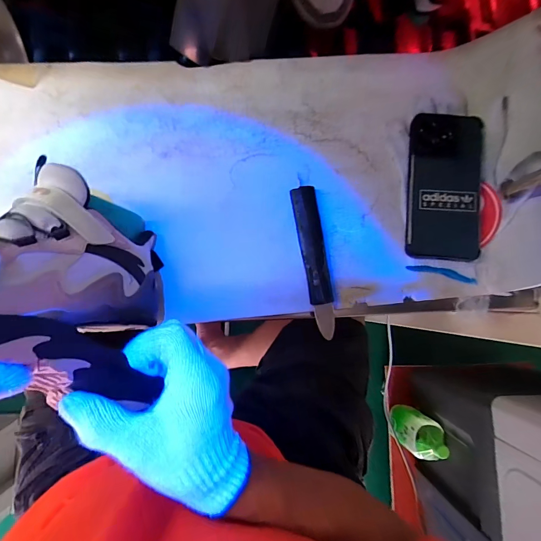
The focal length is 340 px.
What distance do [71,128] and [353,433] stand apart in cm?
54.1

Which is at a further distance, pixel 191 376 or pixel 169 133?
pixel 169 133

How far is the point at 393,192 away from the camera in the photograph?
0.395 meters

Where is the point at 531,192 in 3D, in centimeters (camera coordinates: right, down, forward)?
(27.4, -8.2, 36.1)

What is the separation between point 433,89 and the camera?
0.401 m

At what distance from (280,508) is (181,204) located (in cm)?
30.9

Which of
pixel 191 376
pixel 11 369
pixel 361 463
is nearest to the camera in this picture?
pixel 11 369

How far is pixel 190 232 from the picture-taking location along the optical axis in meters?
0.385

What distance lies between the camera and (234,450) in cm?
27.7

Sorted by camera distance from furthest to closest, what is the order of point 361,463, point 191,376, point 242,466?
point 361,463 > point 242,466 > point 191,376

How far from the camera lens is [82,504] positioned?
39.5 cm

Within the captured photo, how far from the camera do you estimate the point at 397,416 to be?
930mm

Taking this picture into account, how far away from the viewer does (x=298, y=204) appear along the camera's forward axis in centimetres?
38.2

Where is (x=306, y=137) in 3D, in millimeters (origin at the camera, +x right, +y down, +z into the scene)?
(41, -154, 399)

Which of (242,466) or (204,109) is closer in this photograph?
(242,466)

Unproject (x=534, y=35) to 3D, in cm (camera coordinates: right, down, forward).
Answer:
(27.9, -24.8, 36.3)

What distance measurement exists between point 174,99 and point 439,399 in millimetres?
868

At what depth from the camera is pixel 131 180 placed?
0.383 metres

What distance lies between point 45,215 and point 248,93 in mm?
256

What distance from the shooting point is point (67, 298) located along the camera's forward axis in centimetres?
23.9

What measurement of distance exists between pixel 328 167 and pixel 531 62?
23.4 cm

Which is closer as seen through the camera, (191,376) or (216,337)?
(191,376)

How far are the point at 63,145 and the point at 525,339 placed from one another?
1.955ft
